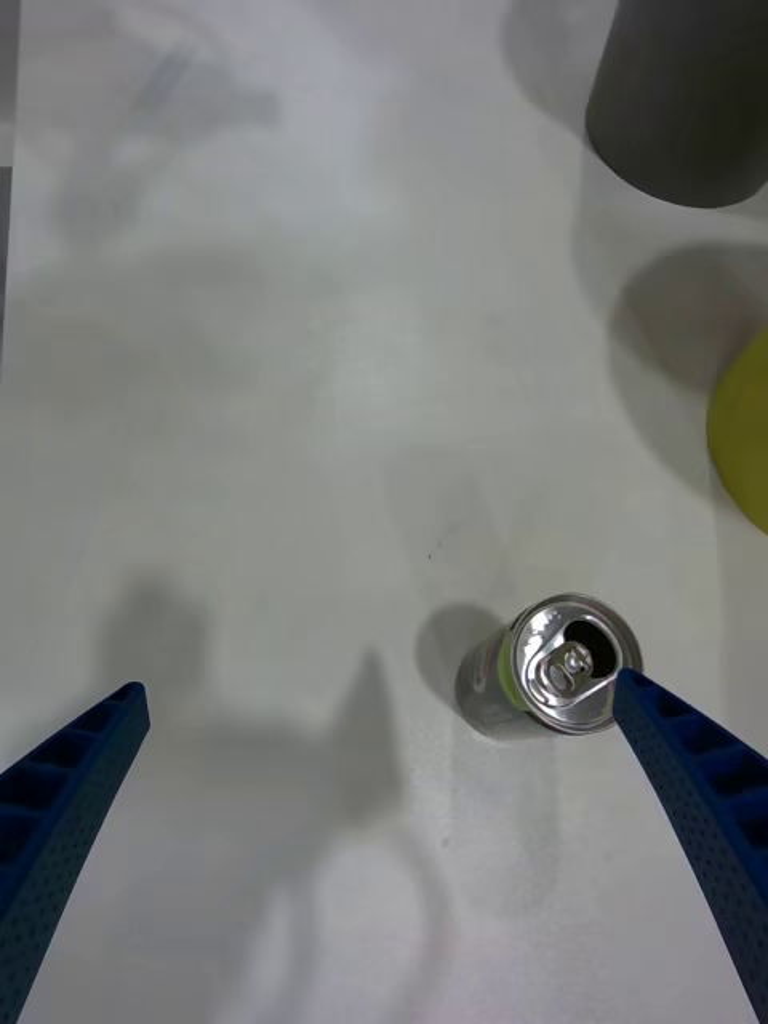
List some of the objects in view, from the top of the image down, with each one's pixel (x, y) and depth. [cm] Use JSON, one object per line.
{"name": "dark gray cylinder", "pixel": [677, 108], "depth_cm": 41.1}
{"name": "silver soda can", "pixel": [557, 664], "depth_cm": 23.5}

